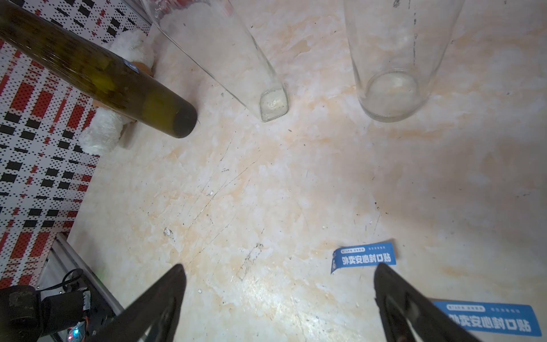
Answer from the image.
Question: depth from camera for the spot at pixel <435, 135>
[A] 8.3 inches
[B] 3.8 inches
Answer: [A] 8.3 inches

Question: If I'm looking through this camera, how far away is the small blue sticker at pixel <130, 65>?
[A] 11.9 inches
[B] 20.8 inches
Answer: [A] 11.9 inches

Question: Can you tell how far the spot at pixel <285, 113> is from the camera?
[A] 3.3 inches
[B] 23.4 inches
[C] 6.3 inches
[D] 12.2 inches
Answer: [D] 12.2 inches

Question: What distance is the spot at pixel <204, 171> from the camera at?
[A] 20.3 inches
[B] 14.2 inches
Answer: [B] 14.2 inches

Question: Note to self: check how much farther the spot at pixel <128, 303> is from the camera than the spot at pixel <491, 16>.
[A] 11.7 inches
[B] 6.2 inches
Answer: [B] 6.2 inches

